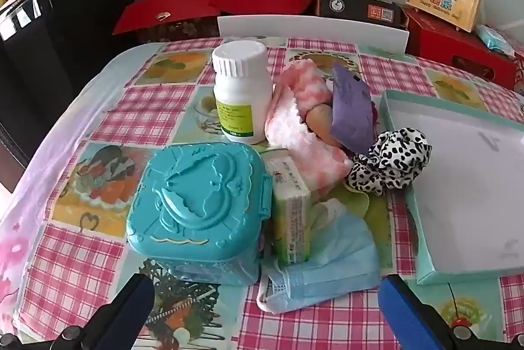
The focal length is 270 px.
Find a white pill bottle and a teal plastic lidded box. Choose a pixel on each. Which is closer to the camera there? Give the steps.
White pill bottle: at (242, 89), depth ≈ 22.5 cm
Teal plastic lidded box: at (192, 206), depth ≈ 14.0 cm
Comparison: 14.0 < 22.5
Closer to the camera: teal plastic lidded box
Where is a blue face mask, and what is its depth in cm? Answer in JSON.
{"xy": [321, 270], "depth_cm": 18.2}
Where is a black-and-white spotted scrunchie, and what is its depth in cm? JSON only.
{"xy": [391, 158], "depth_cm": 18.3}
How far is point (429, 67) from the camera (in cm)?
37.5
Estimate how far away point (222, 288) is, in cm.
20.1
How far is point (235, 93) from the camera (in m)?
0.227
